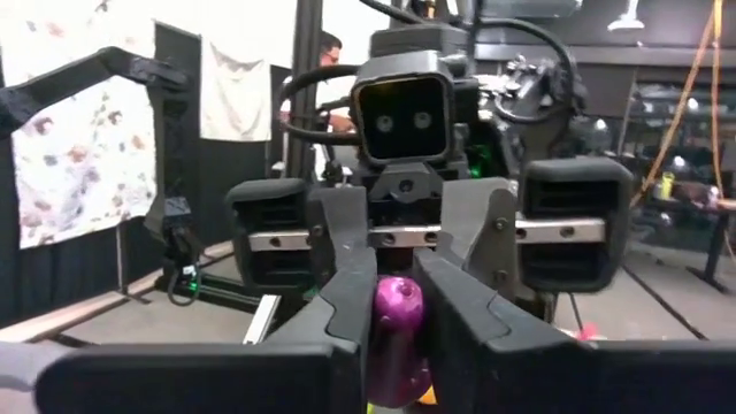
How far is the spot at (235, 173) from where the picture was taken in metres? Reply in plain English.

Estimated at 3.34 m.

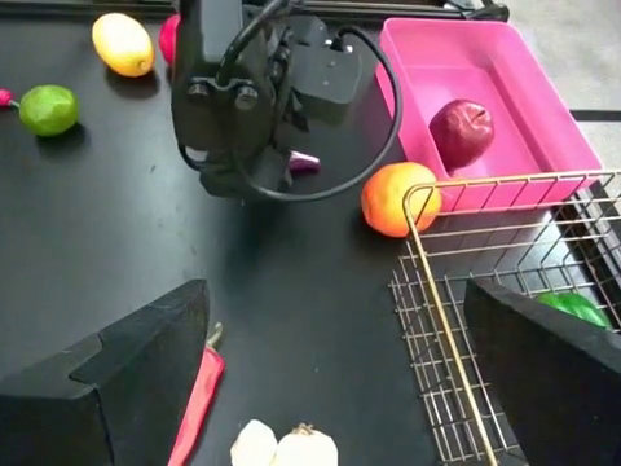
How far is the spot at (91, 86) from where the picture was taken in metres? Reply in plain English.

Estimated at 0.47 m.

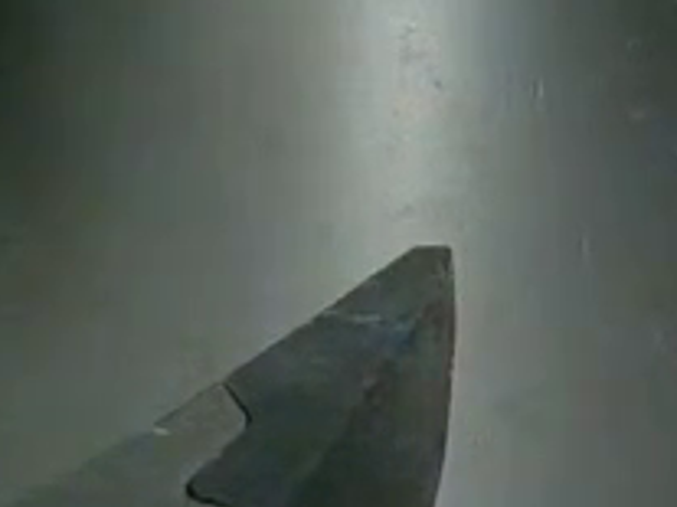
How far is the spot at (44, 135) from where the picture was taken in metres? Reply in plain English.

Estimated at 0.34 m.

